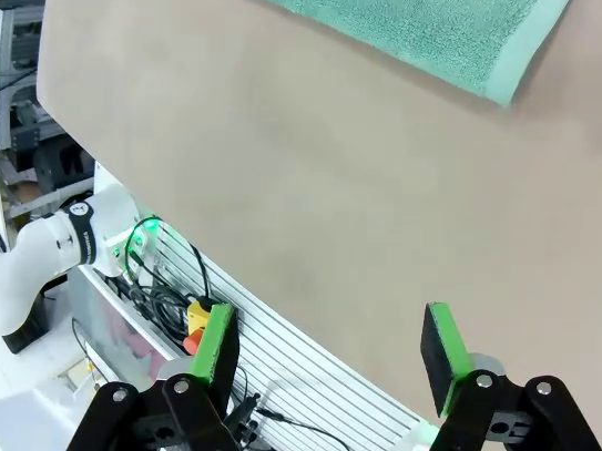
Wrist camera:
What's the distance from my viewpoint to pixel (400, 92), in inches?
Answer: Approx. 11.7 inches.
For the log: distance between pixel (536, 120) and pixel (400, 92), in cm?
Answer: Approx. 10.7 centimetres.
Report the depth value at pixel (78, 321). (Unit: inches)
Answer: Approx. 43.1 inches.
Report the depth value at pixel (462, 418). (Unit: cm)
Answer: Approx. 8.2 centimetres.
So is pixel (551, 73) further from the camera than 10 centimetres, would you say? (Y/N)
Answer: Y.
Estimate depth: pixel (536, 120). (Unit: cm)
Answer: Approx. 24.7 centimetres.
